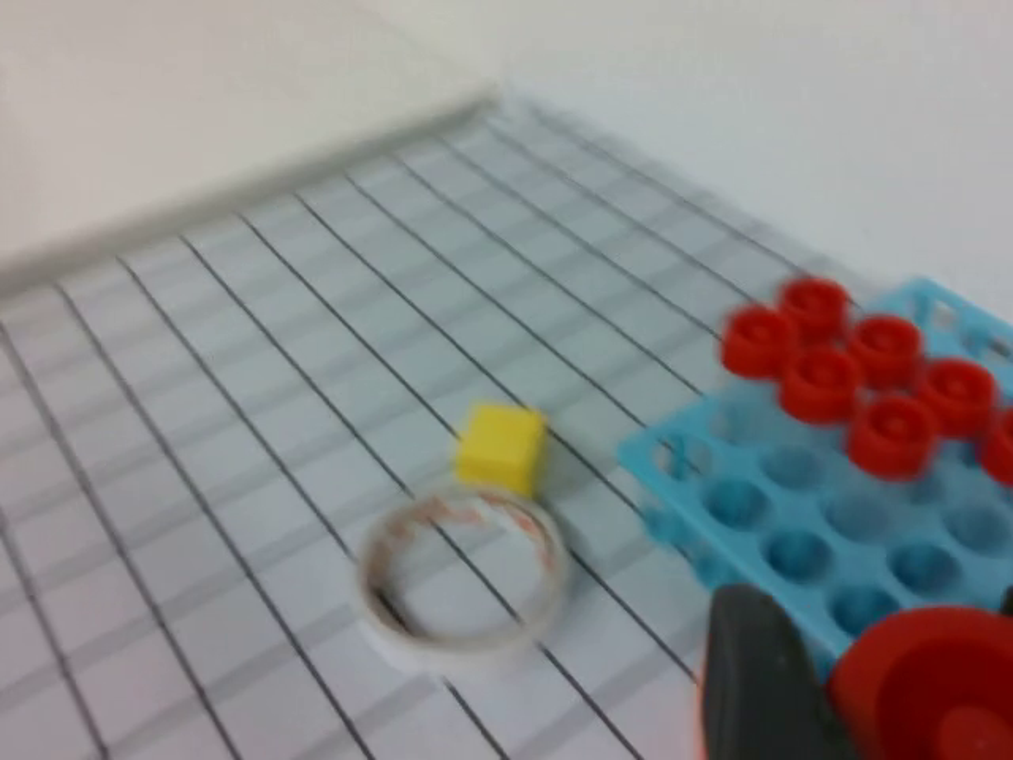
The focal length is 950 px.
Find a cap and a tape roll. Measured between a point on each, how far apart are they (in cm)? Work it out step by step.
Cap: pixel (820, 380), depth ≈ 35.5 cm
Tape roll: pixel (417, 653), depth ≈ 36.9 cm
Difference in the image plane ≈ 18.3 cm
Depth difference = 36.9 − 35.5 = 1.4 cm
Straight-line distance = √(difference in the image plane² + depth difference²) = √(18.3² + 1.4²) = 18.4 cm
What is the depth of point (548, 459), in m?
0.46
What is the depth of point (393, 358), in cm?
51.2
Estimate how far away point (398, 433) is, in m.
0.47
